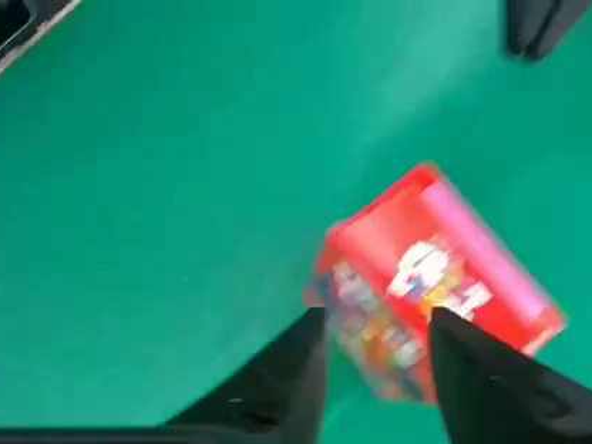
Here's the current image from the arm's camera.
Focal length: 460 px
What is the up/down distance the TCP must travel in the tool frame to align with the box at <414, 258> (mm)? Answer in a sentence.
Viewed through the wrist-mounted camera, the box at <414, 258> is displaced vertically from the gripper's boresight by 4 millimetres up.
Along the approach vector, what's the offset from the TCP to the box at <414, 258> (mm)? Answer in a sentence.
Along the gripper's pointing direction, the box at <414, 258> lies ahead of the fingertips by 38 millimetres.
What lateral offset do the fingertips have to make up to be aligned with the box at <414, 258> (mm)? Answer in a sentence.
The TCP must translate sideways to align with the box at <414, 258>, by 11 millimetres right.
